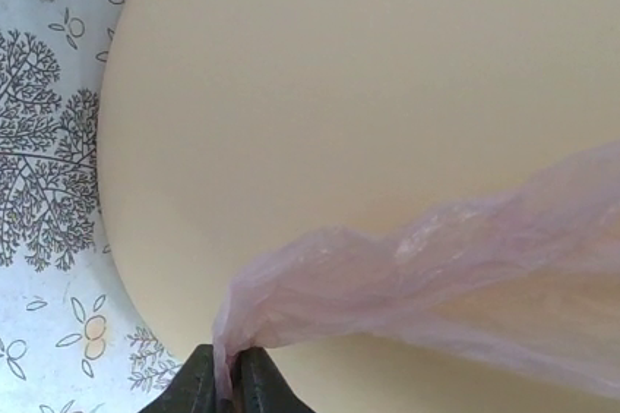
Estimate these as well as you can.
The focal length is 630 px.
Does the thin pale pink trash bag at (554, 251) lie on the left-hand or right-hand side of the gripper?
right
